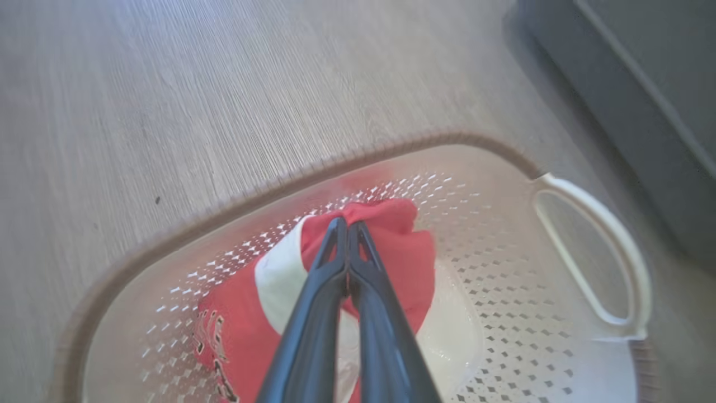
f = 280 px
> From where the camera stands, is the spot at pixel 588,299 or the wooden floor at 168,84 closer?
the spot at pixel 588,299
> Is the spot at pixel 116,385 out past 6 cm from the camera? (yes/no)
yes
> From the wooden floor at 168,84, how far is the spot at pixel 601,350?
50.1 cm
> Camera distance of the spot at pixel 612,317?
16.3 cm
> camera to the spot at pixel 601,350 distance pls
16.6 cm
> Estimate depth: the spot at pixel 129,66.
34.7 cm
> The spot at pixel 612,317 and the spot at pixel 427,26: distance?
47.7 cm
